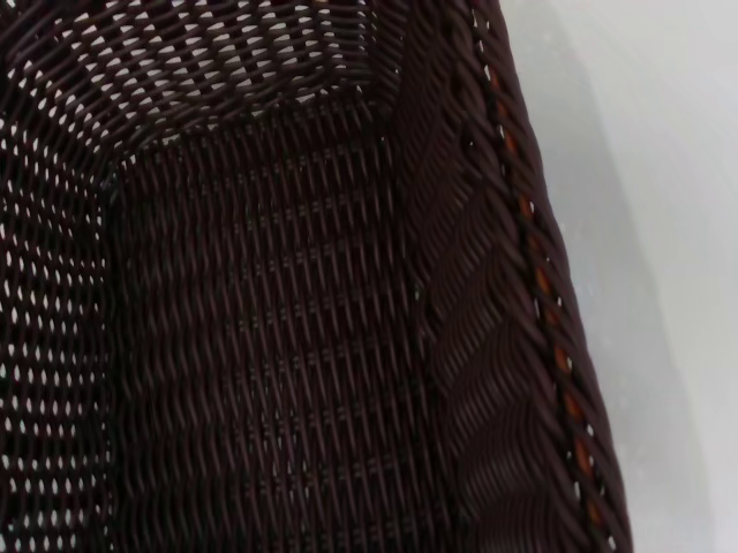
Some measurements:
nearest to cam (the spot at pixel (283, 226)|the spot at pixel (710, 437)):
spot at pixel (710, 437)
the spot at pixel (580, 88) distance from viewpoint (mm):
316
estimated depth of the spot at pixel (590, 85) (mm):
315
the spot at pixel (697, 46) z-depth (mm):
308
lens-to-spot at pixel (669, 265) distance (mm):
291
